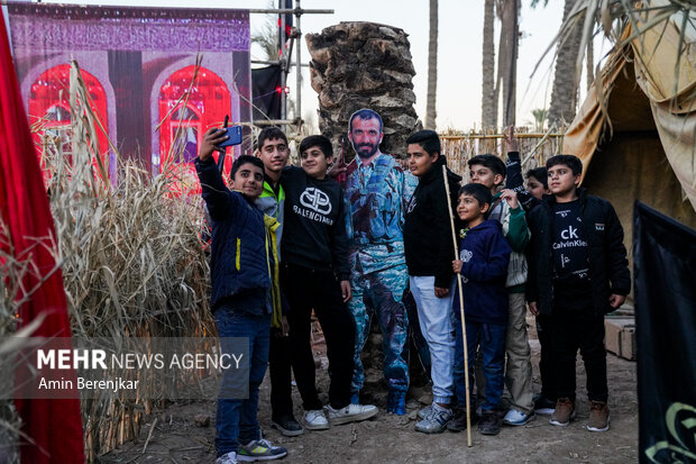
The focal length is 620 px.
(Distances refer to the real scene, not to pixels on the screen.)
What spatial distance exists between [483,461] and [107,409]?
7.18 ft

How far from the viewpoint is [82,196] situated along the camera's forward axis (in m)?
2.95

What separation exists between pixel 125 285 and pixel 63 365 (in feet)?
3.37

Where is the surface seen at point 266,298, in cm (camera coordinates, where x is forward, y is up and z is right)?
(371, -40, -49)

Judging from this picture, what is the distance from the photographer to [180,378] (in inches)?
179

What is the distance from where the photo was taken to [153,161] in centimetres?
461

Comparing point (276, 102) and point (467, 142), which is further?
point (276, 102)

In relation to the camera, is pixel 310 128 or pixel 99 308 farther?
pixel 310 128

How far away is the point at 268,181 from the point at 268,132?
34 cm

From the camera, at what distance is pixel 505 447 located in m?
3.91

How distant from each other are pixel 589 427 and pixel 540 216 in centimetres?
146

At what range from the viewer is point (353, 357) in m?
4.48

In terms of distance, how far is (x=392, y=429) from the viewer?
436cm

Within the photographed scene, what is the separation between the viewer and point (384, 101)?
512 cm

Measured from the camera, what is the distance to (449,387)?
4324 millimetres

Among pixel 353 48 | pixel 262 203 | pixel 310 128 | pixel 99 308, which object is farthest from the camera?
pixel 310 128

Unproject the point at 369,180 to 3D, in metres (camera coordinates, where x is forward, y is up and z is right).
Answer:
(4.86, 0.41, 0.17)

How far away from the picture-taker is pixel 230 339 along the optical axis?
361 cm

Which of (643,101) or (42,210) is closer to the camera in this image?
(42,210)

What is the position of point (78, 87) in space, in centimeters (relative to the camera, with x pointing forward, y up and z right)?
(313, 74, -137)

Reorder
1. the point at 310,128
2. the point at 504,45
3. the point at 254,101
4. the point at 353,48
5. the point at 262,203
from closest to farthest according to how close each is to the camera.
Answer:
the point at 262,203, the point at 353,48, the point at 310,128, the point at 254,101, the point at 504,45

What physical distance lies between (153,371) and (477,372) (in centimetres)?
231

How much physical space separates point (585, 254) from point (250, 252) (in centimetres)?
223
